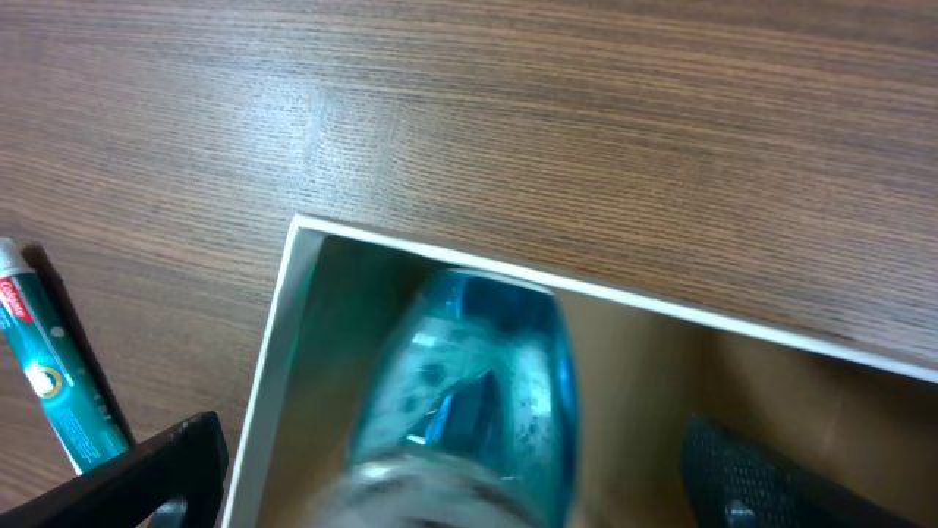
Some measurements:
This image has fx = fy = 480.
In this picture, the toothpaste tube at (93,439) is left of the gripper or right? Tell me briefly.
The toothpaste tube at (93,439)? left.

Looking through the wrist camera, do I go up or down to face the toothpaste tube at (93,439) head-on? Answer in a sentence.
Camera frame says down.

